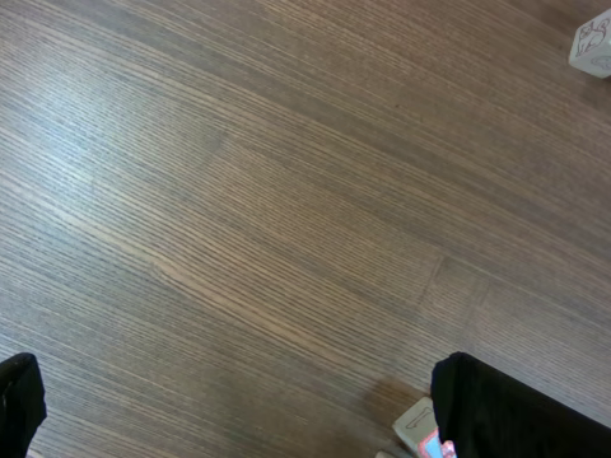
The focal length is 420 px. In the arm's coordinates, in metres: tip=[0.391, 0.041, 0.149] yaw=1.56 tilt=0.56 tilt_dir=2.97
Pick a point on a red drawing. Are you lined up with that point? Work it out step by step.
Red drawing: at (593, 33)
Going straight down, the gripper lands at: (217, 309)
Gap right in the image ≈ 0.250 m
Gap up in the image ≈ 0.186 m
Image right, in the arm's axes = (cos(yaw), sin(yaw)) = (cos(1.56), sin(1.56)) = (0.011, 1.000)
Image up, in the arm's axes = (-sin(yaw), cos(yaw)) = (-1.000, 0.011)
Move = gap right × image right + gap up × image up = 0.250 × (0.011, 1.000) + 0.186 × (-1.000, 0.011) = (-0.183, 0.252) m
Target = tip + move = (0.391, 0.041) + (-0.183, 0.252) = (0.208, 0.293) m
Distance to move = √((-0.183)² + 0.252²) = 0.311 m
Lined up (within 0.02 m)? 0.311 ≥ 0.02, so no
